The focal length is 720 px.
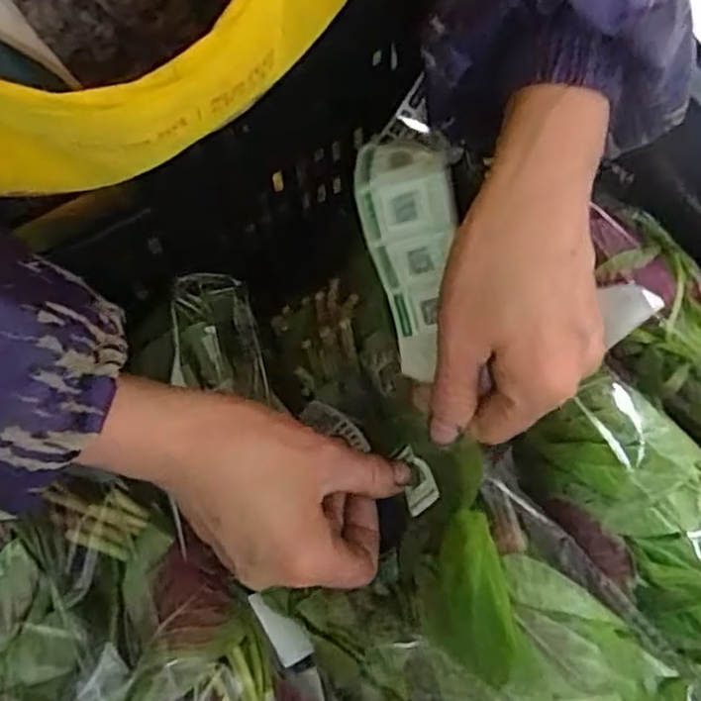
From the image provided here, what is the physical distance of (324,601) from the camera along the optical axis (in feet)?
1.04

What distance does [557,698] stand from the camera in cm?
28.4

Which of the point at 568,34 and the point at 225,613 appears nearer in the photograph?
the point at 568,34

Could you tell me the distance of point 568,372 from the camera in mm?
269

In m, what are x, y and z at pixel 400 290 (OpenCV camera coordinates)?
(0.022, -0.026, 0.314)

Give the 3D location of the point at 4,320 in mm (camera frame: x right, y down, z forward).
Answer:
(-112, -10, 232)

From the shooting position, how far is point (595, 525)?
30.3cm

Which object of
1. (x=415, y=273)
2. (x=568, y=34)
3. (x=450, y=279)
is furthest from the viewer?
(x=415, y=273)

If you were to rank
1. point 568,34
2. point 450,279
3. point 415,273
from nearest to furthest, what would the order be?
point 568,34 → point 450,279 → point 415,273

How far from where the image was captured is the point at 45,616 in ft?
1.04

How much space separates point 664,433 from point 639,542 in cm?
4.6

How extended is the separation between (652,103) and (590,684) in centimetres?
22.4

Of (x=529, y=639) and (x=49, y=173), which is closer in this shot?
(x=49, y=173)

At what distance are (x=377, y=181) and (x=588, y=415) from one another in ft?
0.44

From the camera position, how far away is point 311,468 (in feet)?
0.98

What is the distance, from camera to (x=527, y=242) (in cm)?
25.1

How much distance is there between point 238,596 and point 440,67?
0.24m

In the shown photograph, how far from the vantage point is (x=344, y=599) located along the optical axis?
0.32m

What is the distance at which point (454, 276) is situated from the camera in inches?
10.58

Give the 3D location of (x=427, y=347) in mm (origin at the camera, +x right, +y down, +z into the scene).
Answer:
(34, -2, 315)

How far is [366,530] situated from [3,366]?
0.563 feet

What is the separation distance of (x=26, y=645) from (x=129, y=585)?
0.05 m
